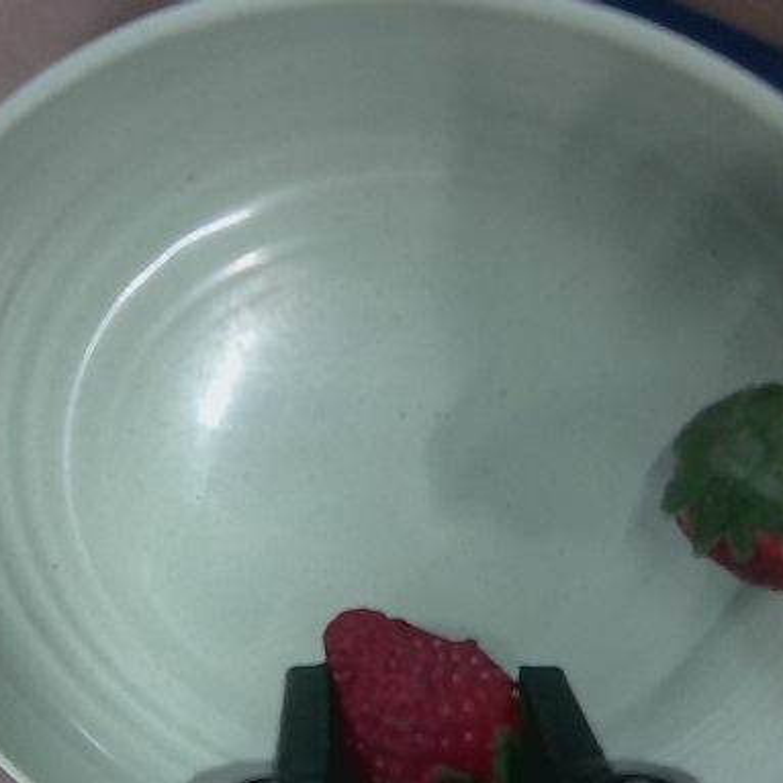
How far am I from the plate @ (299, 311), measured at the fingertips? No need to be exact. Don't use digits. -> Seven centimetres.
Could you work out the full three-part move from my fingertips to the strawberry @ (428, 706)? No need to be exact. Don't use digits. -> Left: zero centimetres, up: one centimetre and back: two centimetres.
